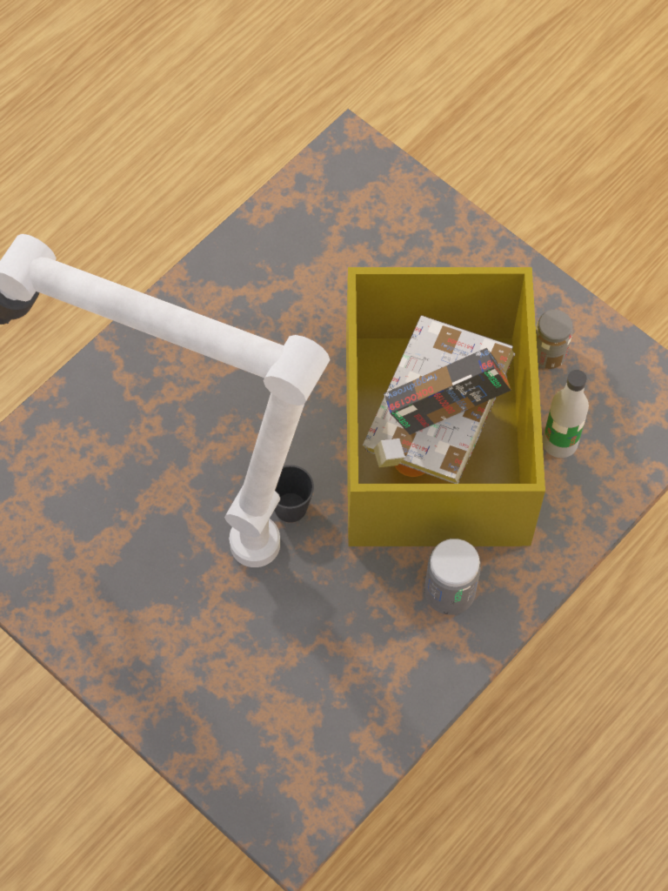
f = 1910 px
In this image, the depth of the point at 524,470 is roughly 3.10 m.
The segment joining the jar at 553,338 and the block at 389,452 has a length of 0.38 m.
Along the camera's viewing axis, the jar at 553,338 is 3.18 m out.
Of the point at 320,866 and the point at 543,250, the camera is closer to the point at 320,866.
The camera depth at the bottle at 566,417 is 3.07 m.
Looking through the camera, the block at 389,452 is about 3.00 m away.
